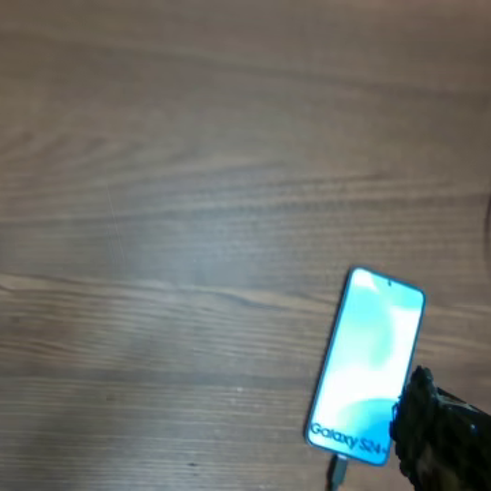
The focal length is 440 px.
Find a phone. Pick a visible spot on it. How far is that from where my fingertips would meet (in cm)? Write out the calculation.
Where the fingertips would meet: pixel (189, 403), depth ≈ 9.5 cm
Phone: pixel (367, 360), depth ≈ 38.9 cm
Ahead = object depth - fingertip depth = 38.9 - 9.5 = 29.4 cm
Right of the fingertips ≈ 15.4 cm
Down from the fingertips ≈ 6.7 cm
Distance = sqrt(ahead^2 + right^2 + down^2) = sqrt(29.4^2 + 15.4^2 + 6.7^2) = 33.9 cm
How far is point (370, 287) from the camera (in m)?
0.40
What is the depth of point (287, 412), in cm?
37.9
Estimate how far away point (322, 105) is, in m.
0.43
